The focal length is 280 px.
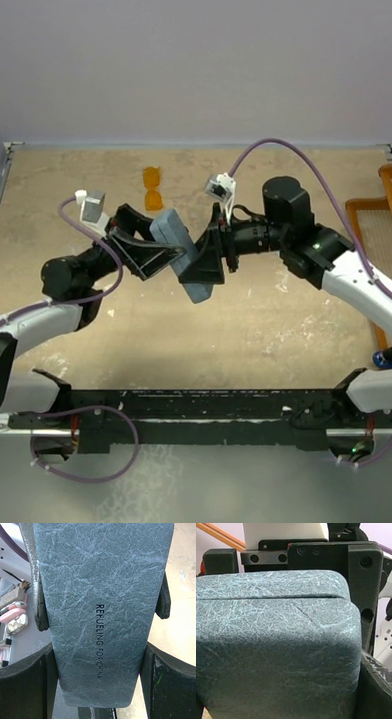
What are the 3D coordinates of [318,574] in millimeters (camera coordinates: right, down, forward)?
(9, -17, 103)

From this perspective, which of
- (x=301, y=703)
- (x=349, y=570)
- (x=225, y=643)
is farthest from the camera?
(x=349, y=570)

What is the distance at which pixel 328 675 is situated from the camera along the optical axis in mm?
98

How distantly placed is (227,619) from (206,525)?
668 mm

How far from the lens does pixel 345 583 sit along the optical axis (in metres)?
0.10

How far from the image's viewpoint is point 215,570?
0.18 meters

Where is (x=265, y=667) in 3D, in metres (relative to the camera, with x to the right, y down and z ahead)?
(-0.010, 0.016, 0.098)

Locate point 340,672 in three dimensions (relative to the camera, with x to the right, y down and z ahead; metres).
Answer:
(0.016, 0.017, 0.097)

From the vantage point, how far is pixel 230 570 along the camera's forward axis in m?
0.18

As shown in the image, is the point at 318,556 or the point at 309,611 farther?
the point at 318,556

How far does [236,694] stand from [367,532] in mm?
708

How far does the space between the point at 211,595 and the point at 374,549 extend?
0.11m

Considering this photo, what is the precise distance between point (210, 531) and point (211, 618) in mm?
661

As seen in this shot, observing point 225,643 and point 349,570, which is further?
point 349,570

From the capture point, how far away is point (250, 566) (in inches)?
8.05

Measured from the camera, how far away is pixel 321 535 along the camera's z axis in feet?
0.63

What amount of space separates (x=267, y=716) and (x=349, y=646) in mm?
54

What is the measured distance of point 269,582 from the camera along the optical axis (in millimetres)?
101

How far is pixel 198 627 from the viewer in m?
0.09

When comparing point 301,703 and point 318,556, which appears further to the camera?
point 318,556

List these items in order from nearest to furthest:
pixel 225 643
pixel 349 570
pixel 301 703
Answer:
pixel 225 643
pixel 301 703
pixel 349 570

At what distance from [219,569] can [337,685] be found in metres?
0.12

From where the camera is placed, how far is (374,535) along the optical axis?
2.410 feet
